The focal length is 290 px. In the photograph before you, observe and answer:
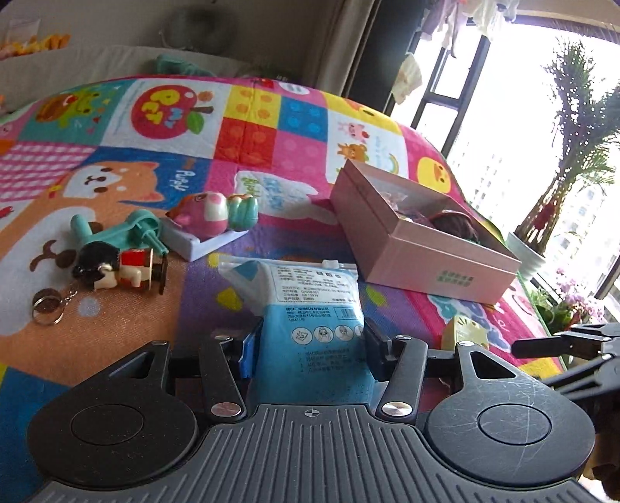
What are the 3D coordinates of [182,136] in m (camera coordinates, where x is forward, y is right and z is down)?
(0.407, -0.207, -0.194)

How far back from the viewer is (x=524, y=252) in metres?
1.298

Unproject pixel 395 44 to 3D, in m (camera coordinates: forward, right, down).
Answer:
(0.919, 0.346, -0.870)

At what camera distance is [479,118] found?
2188 millimetres

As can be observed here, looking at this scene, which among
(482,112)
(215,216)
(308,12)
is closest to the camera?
(215,216)

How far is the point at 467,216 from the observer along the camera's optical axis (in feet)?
1.149

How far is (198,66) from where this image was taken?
870 millimetres

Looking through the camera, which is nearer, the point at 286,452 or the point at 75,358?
the point at 286,452

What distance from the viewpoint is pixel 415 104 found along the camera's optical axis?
2.967 m

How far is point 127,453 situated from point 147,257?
0.442 feet

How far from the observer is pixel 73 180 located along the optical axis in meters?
0.246

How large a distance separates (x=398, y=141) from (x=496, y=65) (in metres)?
2.530

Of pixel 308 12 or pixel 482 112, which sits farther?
pixel 482 112

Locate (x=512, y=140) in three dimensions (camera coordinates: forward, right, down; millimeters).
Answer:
(1909, 1733, -998)

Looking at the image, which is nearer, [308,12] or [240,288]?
[240,288]

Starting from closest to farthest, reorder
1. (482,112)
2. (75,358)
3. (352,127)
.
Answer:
(75,358) < (352,127) < (482,112)

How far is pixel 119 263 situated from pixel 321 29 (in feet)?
3.538

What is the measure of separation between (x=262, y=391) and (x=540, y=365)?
12.29 inches

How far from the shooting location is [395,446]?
0.049 meters

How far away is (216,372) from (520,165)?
2644 millimetres

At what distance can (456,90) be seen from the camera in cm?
236.0

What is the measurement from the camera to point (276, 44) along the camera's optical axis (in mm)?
1073
